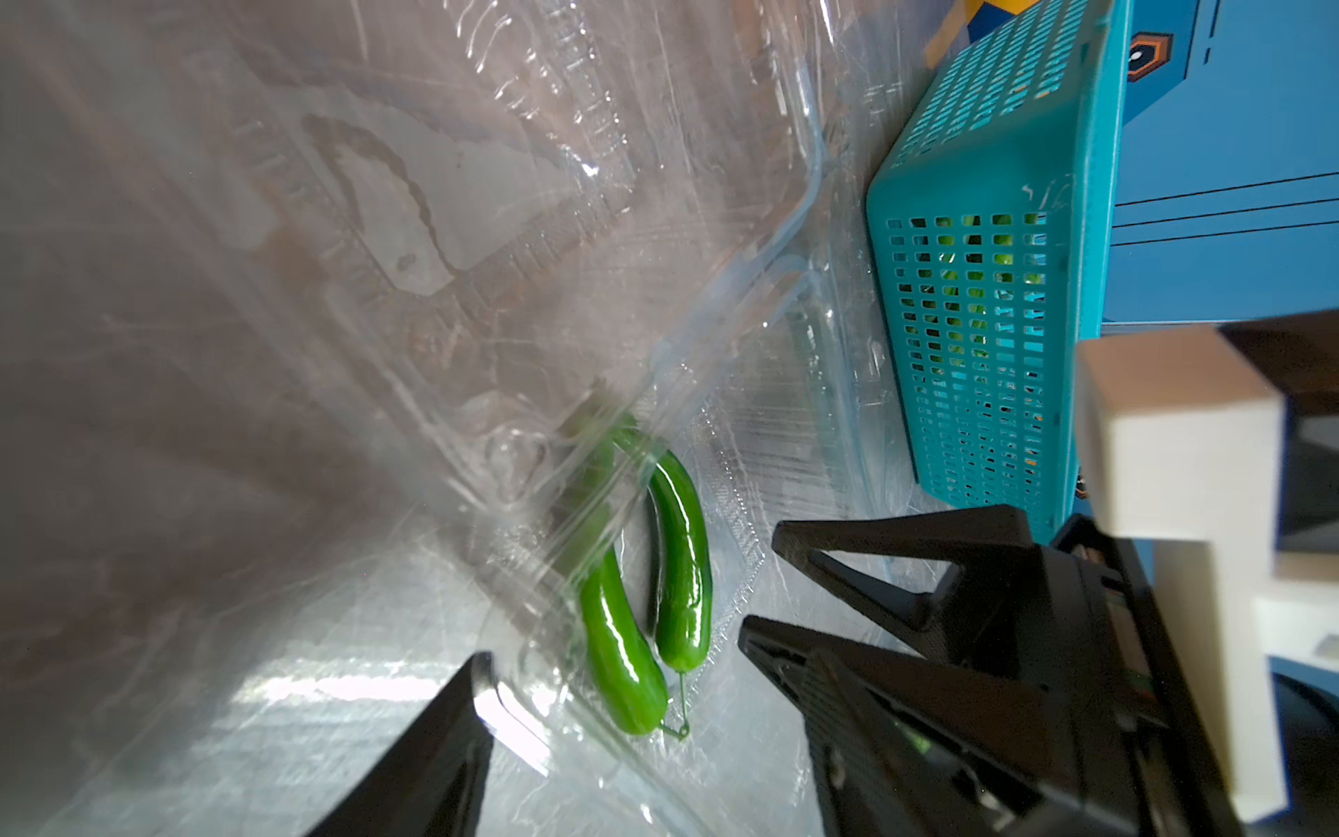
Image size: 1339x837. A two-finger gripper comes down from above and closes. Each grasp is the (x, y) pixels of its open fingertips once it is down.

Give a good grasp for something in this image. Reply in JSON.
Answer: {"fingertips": [[619, 571], [712, 547]]}

